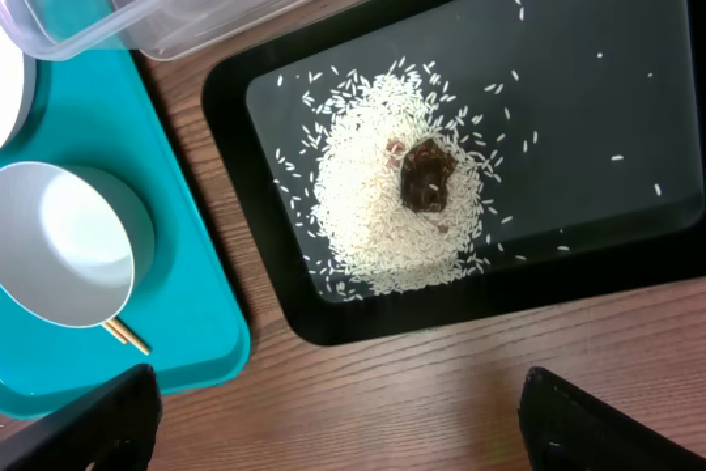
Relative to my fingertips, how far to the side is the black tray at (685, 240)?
20.5 cm right.
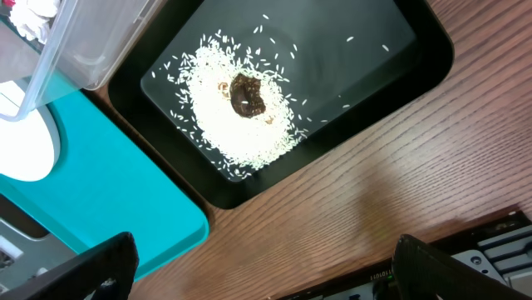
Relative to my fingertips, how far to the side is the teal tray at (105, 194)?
24.4 cm left.
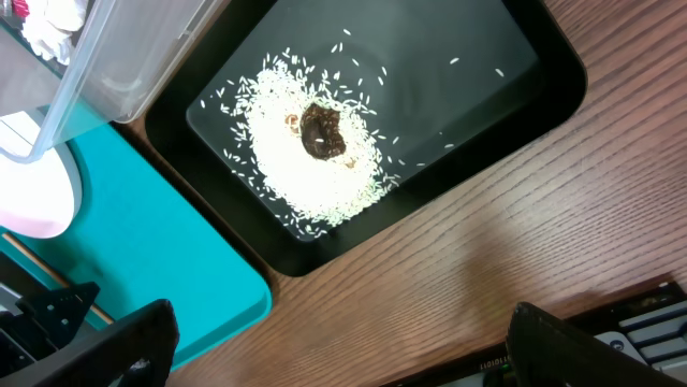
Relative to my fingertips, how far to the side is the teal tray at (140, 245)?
23.6 cm left.
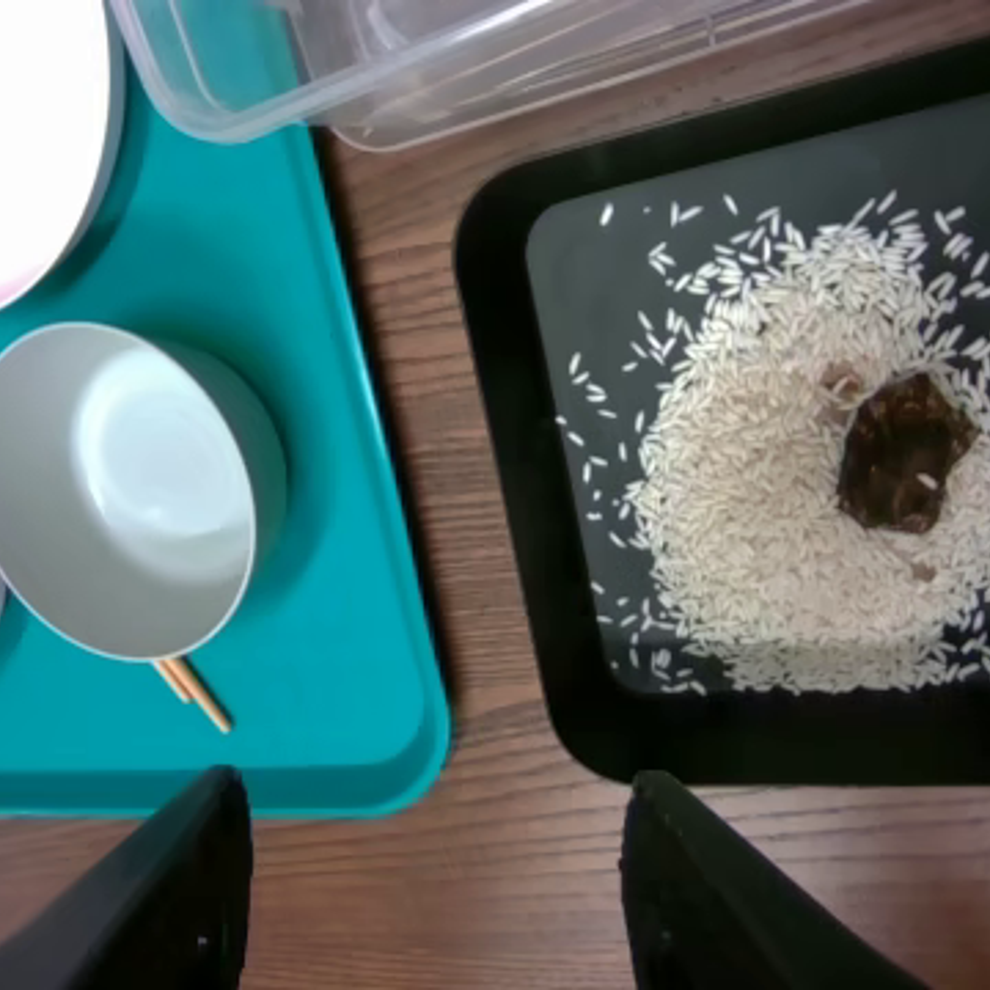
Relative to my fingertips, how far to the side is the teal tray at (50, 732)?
18.1 cm left.
